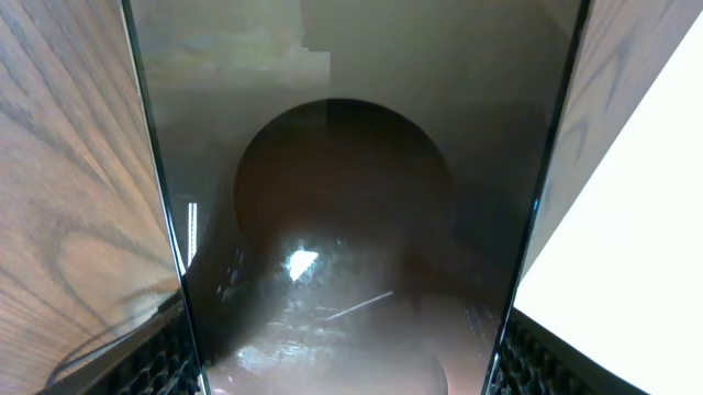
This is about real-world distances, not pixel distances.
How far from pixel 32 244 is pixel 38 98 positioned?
0.104 meters

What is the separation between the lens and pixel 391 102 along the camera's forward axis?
0.073m

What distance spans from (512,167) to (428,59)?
0.029 m

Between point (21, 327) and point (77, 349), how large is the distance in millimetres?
59

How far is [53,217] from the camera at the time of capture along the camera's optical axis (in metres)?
0.208

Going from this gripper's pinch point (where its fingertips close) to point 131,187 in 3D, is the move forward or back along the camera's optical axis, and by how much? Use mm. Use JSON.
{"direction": "forward", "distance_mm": 121}

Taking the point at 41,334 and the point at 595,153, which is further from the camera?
the point at 595,153

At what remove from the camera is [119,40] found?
0.160 metres

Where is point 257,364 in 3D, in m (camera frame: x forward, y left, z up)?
(0.095, 0.026, -0.045)

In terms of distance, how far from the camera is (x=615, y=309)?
58.8 cm

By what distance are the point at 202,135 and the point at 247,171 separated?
1.2cm

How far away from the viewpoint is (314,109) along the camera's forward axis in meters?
0.074

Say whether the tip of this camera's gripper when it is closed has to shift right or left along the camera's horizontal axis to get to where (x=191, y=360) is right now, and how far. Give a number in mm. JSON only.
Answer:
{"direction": "left", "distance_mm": 37}

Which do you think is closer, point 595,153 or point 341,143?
point 341,143

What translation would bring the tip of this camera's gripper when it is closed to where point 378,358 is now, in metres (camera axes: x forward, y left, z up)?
(0.001, -0.007, -0.009)

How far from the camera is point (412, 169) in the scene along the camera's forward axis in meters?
0.078

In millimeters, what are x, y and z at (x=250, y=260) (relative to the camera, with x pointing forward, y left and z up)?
(87, 25, -15)

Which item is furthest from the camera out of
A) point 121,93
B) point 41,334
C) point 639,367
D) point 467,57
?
point 639,367

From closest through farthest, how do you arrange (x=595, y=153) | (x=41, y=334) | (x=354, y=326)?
(x=354, y=326) → (x=41, y=334) → (x=595, y=153)

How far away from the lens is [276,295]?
0.090 meters

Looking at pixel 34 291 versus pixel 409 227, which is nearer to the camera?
pixel 409 227

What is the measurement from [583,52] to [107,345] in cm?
49.9

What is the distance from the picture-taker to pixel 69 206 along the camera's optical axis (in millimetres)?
208

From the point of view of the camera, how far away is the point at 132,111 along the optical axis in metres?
0.184

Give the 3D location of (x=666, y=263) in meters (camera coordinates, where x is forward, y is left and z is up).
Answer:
(0.473, -0.418, -0.088)

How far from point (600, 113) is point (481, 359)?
422mm

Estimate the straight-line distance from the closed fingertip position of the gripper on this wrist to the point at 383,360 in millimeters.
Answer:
13
